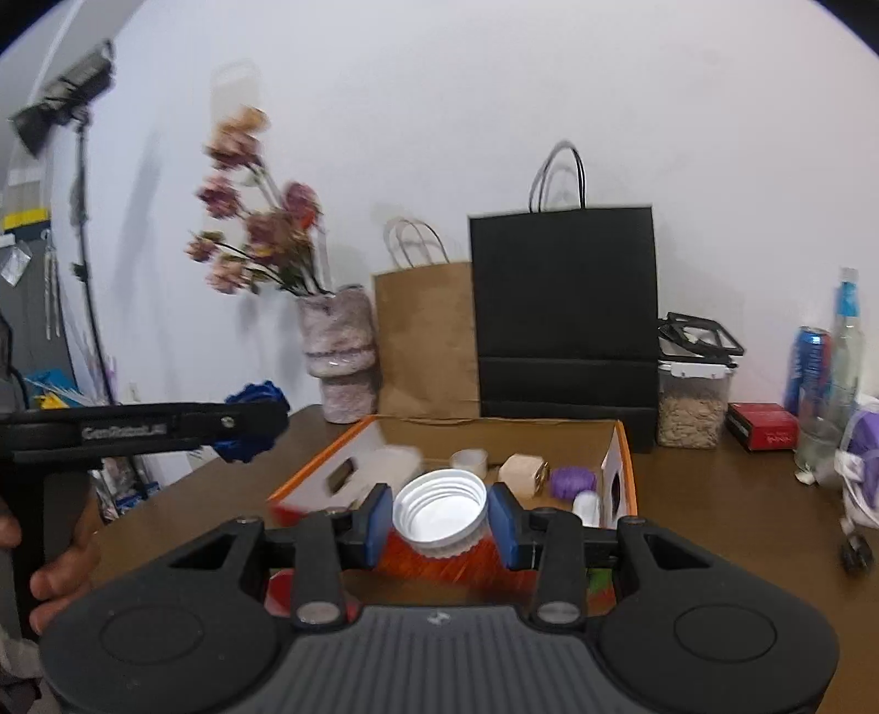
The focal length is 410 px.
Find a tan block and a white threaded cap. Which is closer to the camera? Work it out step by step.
Tan block: at (522, 474), depth: about 44.3 cm
White threaded cap: at (441, 511), depth: about 13.6 cm
Comparison: 13.6 < 44.3
Answer: white threaded cap
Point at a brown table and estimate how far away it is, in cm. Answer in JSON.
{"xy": [731, 528], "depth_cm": 32.6}
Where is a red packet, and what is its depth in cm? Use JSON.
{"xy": [762, 426], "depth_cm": 42.7}
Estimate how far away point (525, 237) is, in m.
0.494
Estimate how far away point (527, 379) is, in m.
0.554
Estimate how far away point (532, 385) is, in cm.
55.3
